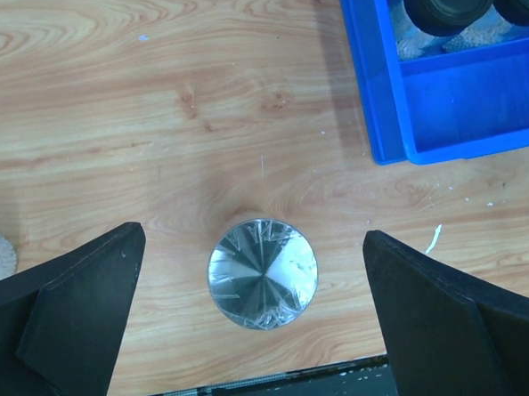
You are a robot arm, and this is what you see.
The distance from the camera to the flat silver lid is twenty-four centimetres.
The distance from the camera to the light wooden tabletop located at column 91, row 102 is thirty-eight centimetres.
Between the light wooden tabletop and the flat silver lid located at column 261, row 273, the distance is twenty-six centimetres.
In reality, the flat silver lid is seven centimetres wide.
